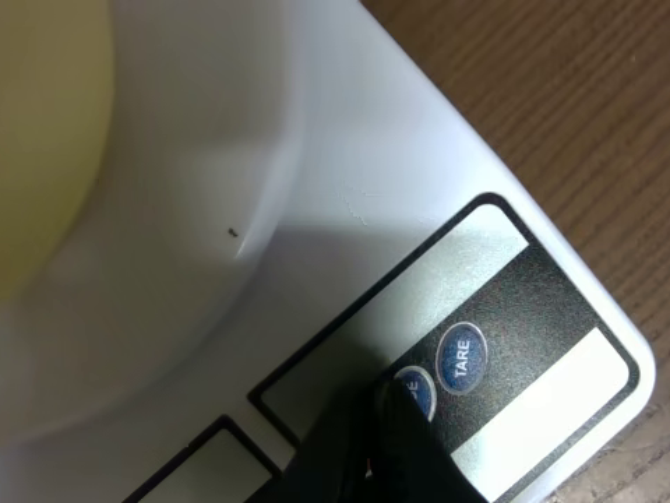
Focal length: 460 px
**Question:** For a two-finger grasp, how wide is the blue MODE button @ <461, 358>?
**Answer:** 11 mm.

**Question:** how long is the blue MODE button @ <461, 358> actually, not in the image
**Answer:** 15 mm.

